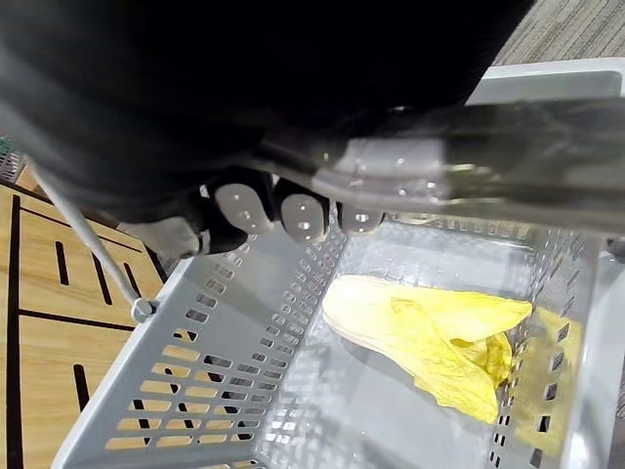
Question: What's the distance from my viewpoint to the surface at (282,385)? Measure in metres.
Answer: about 0.330 m

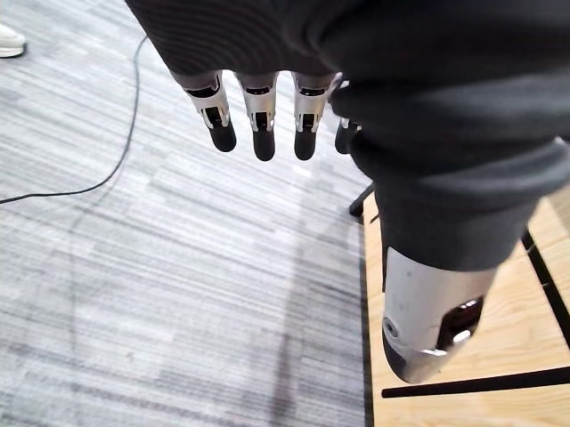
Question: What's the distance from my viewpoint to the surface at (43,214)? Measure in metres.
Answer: about 0.573 m

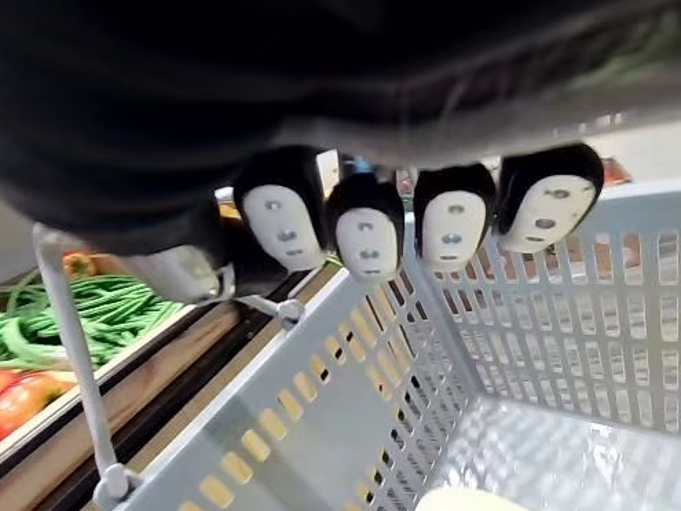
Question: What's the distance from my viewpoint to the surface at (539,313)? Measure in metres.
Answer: about 0.270 m

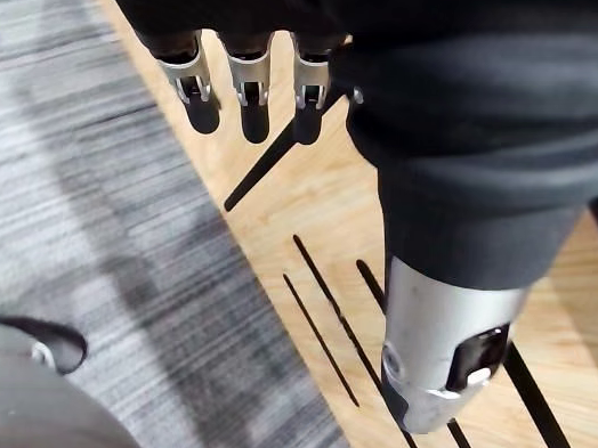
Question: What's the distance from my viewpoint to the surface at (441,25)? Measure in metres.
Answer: about 0.048 m

